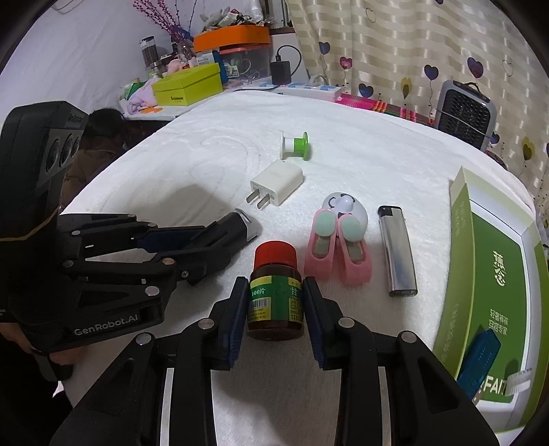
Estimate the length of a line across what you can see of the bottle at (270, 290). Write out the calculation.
Real size ≈ 2.8 cm
Endpoints: (249, 290), (302, 290)
Size in the image = 302 - 249 = 53 px
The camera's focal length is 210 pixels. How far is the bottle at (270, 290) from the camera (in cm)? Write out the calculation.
Distance = focal length × real size / size in the image = 210 × 2.8 / 53 = 11.1 cm
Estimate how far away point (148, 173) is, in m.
0.25
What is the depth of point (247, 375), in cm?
10.3
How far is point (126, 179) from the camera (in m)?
0.26
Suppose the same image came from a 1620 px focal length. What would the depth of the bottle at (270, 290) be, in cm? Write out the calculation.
Distance = focal length × real size / size in the image = 1620 × 2.8 / 53 = 85.6 cm
